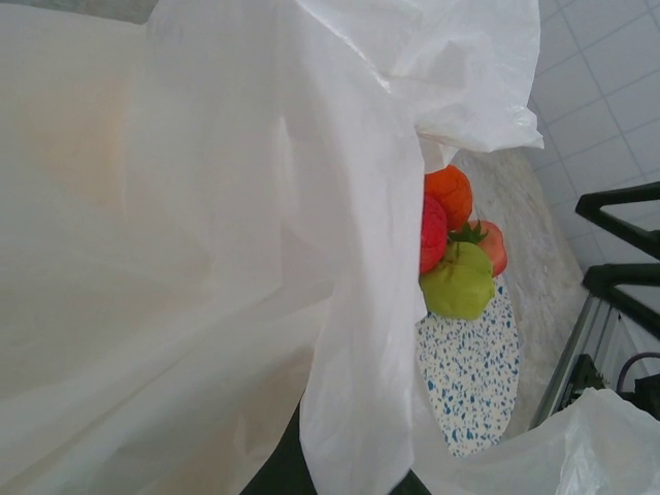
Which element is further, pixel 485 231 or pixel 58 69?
pixel 485 231

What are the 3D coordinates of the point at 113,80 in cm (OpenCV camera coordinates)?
(-13.3, -10.4, 24.7)

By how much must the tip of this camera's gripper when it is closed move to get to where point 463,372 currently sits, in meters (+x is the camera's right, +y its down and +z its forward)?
(0.122, 0.080, 0.274)

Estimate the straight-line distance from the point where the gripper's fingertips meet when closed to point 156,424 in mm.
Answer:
159

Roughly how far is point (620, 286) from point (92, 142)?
1.026 ft

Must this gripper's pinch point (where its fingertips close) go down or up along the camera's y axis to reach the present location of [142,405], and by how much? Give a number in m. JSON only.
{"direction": "down", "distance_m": 0.049}

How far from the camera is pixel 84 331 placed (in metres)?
0.206

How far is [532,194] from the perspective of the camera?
24.08 inches

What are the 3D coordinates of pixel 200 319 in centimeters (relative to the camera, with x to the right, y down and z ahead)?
(-7.6, 4.1, 24.0)

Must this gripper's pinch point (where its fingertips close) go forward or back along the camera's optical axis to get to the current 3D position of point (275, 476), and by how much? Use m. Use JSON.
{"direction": "back", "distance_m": 0.041}

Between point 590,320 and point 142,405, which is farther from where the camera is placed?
point 590,320

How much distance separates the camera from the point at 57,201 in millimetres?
212

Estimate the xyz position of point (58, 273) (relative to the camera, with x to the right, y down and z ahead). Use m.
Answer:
(-0.137, 0.012, 0.203)

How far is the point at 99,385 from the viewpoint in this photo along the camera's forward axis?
0.203 metres

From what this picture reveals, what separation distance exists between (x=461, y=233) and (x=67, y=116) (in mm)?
315

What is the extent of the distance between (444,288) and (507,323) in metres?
0.163

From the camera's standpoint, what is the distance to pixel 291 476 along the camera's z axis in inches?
2.14

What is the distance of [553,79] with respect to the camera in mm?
630

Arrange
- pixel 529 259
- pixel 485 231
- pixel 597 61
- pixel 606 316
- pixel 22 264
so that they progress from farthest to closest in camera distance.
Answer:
pixel 606 316, pixel 597 61, pixel 529 259, pixel 485 231, pixel 22 264

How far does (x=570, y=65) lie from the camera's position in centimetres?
61.1

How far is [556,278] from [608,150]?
0.733 ft

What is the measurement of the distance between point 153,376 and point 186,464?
5.0 cm

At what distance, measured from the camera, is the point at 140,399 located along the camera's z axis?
0.211 m

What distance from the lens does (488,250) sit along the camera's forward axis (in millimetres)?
375

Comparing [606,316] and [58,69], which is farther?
[606,316]

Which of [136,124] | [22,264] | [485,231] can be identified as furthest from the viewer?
[485,231]

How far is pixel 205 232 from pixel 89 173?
7.2 centimetres
